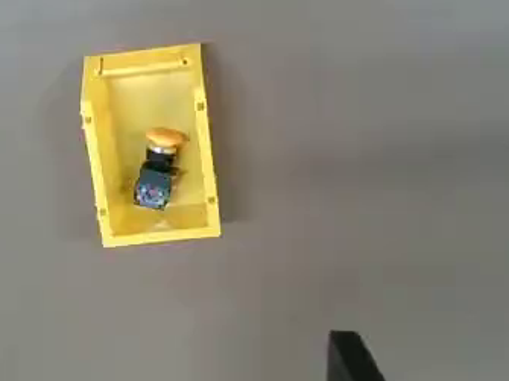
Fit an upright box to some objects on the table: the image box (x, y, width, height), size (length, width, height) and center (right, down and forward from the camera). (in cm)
- yellow plastic box: [81, 44, 139, 203], [18.0, 11.3, 7.5], [-9.8, -4.6, 56.9] cm

